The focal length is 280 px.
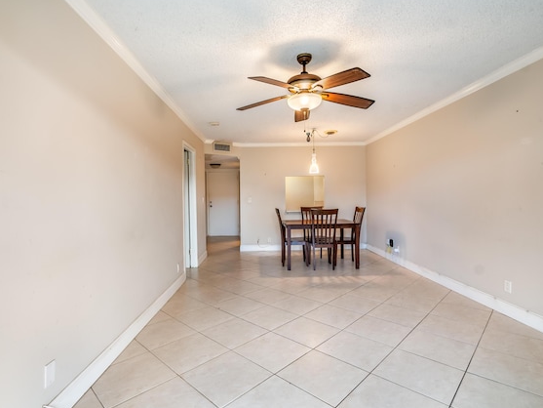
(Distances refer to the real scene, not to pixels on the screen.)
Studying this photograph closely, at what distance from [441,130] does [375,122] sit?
106cm

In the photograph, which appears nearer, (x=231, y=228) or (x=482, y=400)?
(x=482, y=400)

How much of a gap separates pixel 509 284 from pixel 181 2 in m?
3.61

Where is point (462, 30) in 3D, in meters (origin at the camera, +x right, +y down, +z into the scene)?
(1.36, -1.24, 2.07)

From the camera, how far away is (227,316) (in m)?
2.75

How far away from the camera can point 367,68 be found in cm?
263

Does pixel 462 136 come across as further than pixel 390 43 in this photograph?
Yes

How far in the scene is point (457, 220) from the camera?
3.39m

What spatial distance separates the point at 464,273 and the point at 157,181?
3610 millimetres

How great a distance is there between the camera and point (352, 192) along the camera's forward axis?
20.3ft

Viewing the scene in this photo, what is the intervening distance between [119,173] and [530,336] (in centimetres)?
356

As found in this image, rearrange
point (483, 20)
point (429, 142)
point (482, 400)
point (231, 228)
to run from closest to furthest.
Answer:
point (482, 400), point (483, 20), point (429, 142), point (231, 228)

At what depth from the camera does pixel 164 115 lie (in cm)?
311

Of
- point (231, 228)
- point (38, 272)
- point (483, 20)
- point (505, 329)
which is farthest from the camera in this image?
point (231, 228)

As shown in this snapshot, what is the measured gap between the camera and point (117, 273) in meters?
2.06

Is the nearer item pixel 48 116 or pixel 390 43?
pixel 48 116

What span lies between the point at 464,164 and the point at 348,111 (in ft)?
5.02

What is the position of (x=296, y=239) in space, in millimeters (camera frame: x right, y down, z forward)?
(416, 601, 4732)

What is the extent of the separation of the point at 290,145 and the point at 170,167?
10.8 feet

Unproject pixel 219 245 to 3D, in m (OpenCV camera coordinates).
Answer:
(-1.30, 1.03, 6.87)

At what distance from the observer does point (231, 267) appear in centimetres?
467

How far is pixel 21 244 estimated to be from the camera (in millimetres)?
1203

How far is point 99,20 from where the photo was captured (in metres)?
1.78
